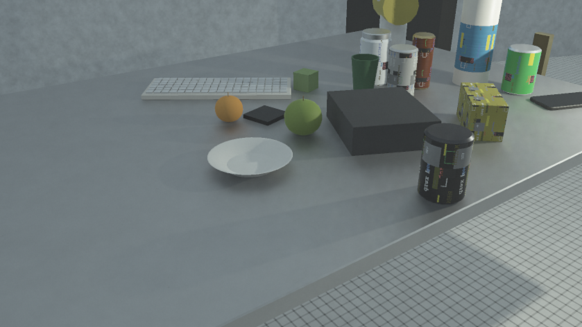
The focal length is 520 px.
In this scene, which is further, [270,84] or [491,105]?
[270,84]

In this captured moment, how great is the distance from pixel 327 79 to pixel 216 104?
39.4 centimetres

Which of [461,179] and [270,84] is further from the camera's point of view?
[270,84]

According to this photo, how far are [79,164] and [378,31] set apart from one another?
0.77 meters

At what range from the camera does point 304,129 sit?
101.1 centimetres

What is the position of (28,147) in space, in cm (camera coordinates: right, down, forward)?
(-51.0, -3.0, 99.9)

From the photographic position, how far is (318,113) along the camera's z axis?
1.01 metres

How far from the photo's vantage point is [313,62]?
1521 mm

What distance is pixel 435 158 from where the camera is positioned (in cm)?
77.4

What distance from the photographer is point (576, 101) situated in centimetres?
118.8

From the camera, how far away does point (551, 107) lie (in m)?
1.16

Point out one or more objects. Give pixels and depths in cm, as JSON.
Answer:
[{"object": "tile", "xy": [265, 115], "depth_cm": 112.0}, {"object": "can", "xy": [402, 66], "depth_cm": 117.7}]

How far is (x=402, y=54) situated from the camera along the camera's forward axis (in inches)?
45.84

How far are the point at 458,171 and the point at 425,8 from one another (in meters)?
1.60

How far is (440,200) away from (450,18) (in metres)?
1.60

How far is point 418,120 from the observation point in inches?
37.70

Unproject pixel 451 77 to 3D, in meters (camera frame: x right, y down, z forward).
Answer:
(0.430, -0.232, 1.383)

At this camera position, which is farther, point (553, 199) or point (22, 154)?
point (553, 199)
